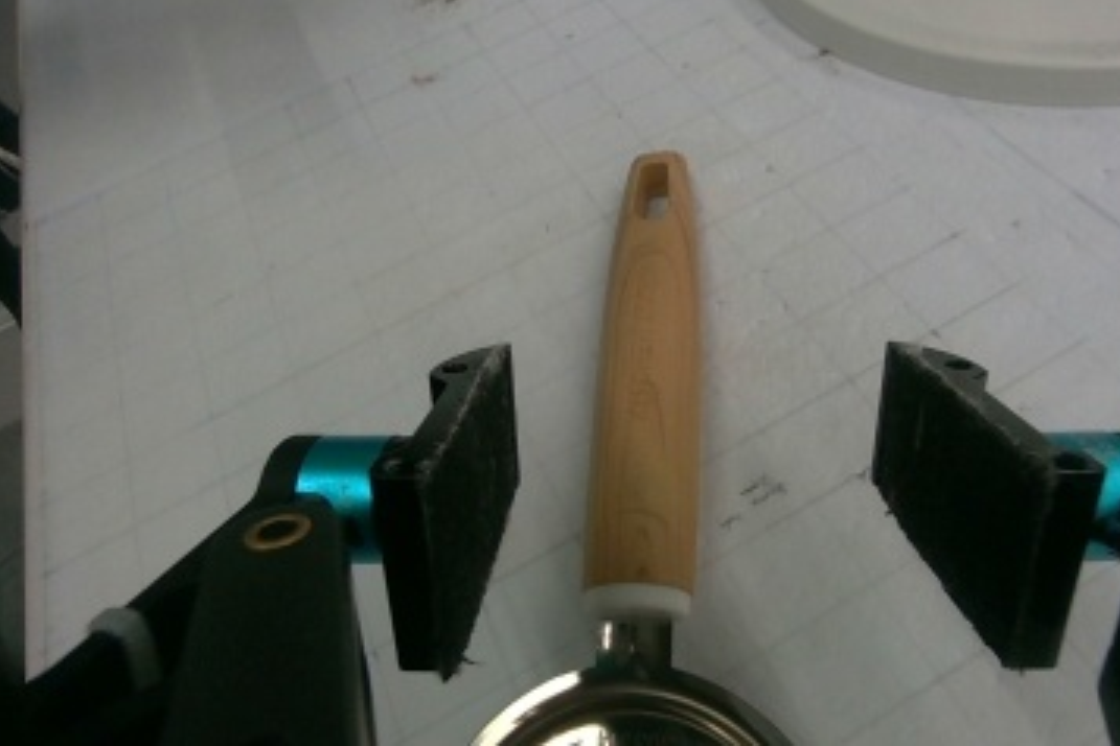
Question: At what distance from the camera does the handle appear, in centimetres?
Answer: 14.3 cm

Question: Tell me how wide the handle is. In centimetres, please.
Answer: 2.1 cm

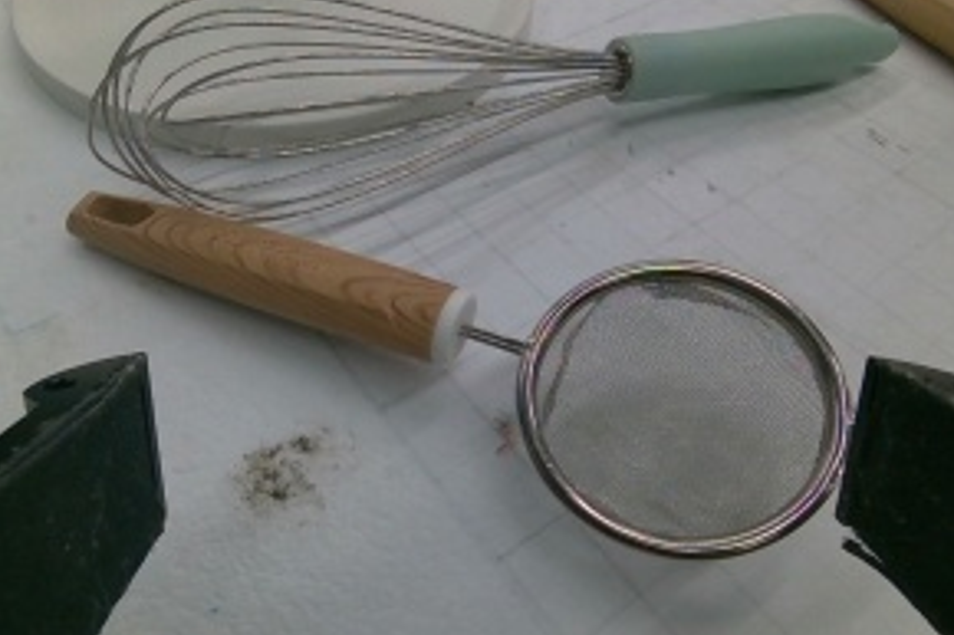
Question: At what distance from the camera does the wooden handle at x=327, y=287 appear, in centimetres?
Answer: 17.8 cm

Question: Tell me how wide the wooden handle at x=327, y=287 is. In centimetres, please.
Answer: 2.0 cm

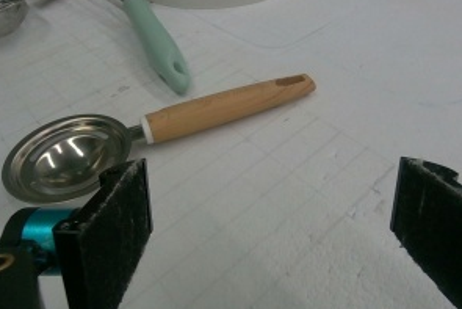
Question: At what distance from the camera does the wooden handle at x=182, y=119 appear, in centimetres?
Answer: 20.9 cm

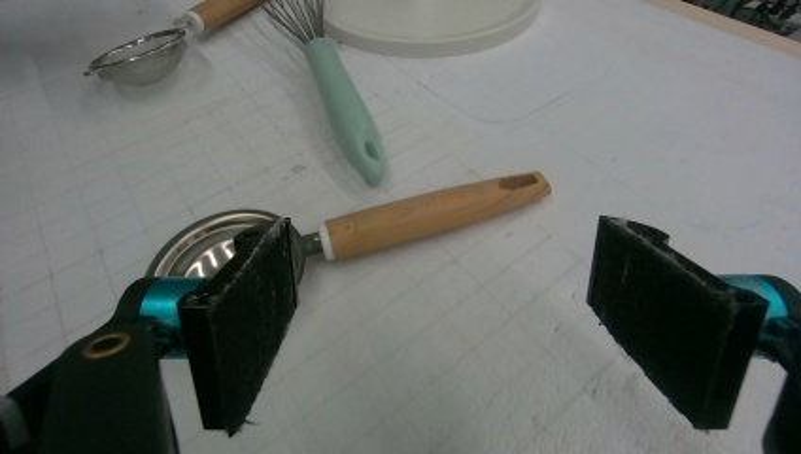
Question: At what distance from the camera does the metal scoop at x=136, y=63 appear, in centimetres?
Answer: 27.1 cm

